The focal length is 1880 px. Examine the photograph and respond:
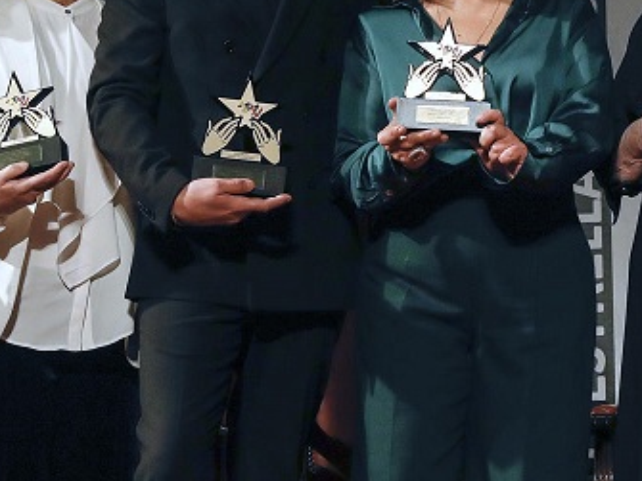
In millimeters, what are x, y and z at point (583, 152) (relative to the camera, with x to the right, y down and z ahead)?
(463, -155, 3296)

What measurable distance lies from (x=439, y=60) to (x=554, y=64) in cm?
27

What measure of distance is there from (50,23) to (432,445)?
42.8 inches

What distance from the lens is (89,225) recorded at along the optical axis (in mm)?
3505

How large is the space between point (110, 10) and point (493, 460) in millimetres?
1070

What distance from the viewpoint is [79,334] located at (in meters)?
3.44

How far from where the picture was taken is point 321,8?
3466 millimetres

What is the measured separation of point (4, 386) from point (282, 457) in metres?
0.53

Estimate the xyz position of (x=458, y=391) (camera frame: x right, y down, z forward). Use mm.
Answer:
(247, 271, 3351)

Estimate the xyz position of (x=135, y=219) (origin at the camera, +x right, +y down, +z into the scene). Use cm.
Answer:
(-35, -4, 354)

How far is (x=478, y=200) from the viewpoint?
3.35 metres

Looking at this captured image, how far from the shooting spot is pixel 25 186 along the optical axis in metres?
3.26

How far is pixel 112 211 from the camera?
3.53 meters

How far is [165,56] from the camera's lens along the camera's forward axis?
11.2ft

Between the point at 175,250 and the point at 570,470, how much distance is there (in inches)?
31.7

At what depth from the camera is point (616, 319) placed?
4.73 m

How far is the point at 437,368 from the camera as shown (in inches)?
131

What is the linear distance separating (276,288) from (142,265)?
0.82 ft
